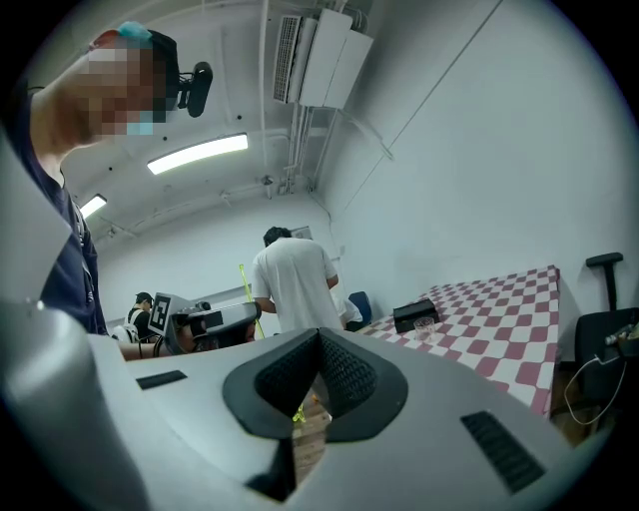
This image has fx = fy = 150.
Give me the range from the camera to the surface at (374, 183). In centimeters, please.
Approximately 158.6 cm.

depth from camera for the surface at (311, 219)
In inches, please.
Approximately 116.2 in.

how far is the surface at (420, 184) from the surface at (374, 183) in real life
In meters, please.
Approximately 0.605 m.

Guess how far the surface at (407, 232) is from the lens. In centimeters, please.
Approximately 136.9 cm.

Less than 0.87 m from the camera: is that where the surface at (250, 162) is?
No.

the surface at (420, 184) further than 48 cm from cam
Yes.

